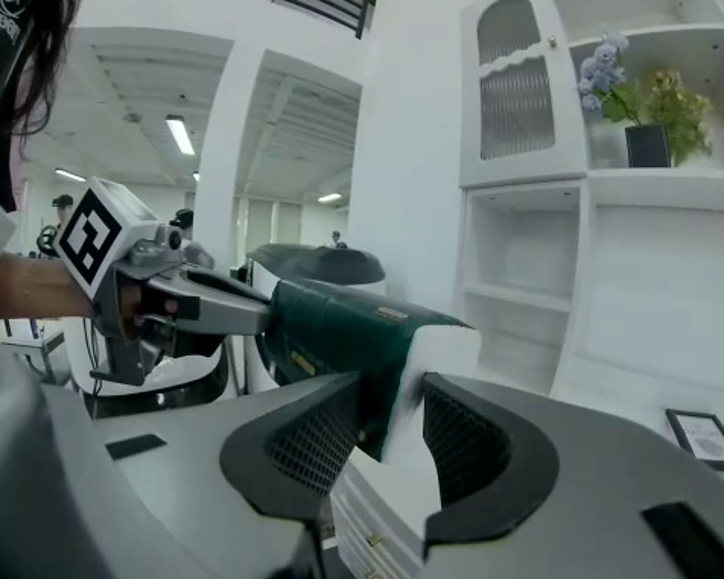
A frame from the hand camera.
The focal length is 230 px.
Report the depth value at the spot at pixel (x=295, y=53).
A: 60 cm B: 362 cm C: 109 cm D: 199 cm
C

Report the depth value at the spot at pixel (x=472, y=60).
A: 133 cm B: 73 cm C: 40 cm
C

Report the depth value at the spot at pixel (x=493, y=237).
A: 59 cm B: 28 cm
A

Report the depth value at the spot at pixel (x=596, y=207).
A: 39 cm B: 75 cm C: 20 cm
A

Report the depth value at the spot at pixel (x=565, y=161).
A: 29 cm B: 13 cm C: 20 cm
A

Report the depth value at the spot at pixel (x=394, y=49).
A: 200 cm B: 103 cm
B

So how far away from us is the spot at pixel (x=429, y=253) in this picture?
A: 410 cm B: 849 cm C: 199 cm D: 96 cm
D

